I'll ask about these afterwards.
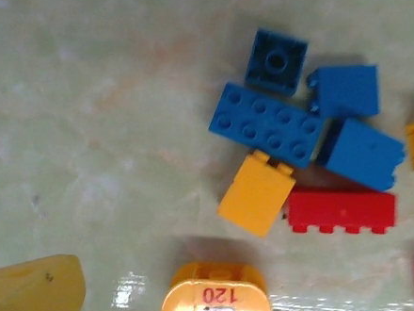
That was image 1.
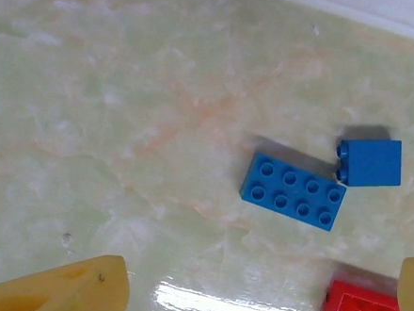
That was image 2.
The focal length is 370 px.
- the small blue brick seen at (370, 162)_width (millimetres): 42
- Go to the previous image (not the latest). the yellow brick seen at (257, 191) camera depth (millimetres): 212
